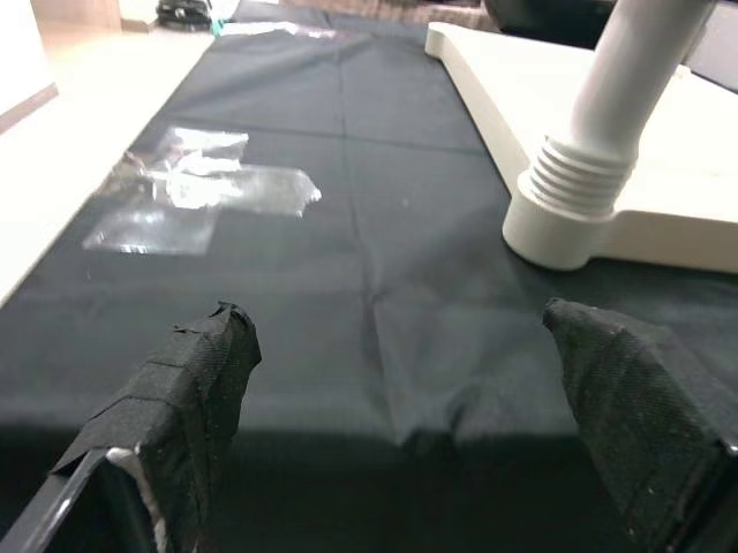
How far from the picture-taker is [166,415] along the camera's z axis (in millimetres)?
65

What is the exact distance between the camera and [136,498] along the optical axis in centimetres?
6.0

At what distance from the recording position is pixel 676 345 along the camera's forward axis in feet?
0.250

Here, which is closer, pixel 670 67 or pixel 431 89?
pixel 670 67

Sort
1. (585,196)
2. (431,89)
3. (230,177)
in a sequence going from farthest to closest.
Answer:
(431,89) > (230,177) > (585,196)

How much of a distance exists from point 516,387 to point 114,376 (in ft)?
0.497

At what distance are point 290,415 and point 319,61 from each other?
459 millimetres

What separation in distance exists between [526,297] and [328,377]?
0.113m

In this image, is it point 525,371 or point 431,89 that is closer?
point 525,371

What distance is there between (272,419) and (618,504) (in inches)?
4.55

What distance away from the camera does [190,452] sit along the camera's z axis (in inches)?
2.79

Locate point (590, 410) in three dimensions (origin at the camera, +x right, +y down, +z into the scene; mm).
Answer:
(40, 25, 86)

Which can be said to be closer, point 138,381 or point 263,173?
point 138,381

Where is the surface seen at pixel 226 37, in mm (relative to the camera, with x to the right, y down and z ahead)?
(-172, -283, 557)

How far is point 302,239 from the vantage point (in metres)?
0.252

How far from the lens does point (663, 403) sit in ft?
0.225

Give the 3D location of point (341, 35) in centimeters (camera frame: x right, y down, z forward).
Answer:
(-4.0, -32.9, 64.2)

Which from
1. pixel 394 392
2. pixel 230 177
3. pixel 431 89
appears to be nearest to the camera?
pixel 394 392

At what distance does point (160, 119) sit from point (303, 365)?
25.9cm

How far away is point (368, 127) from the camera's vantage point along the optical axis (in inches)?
15.30

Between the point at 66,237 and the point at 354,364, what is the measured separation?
155mm

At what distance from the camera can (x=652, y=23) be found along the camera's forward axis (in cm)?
19.3

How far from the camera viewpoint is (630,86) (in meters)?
0.206
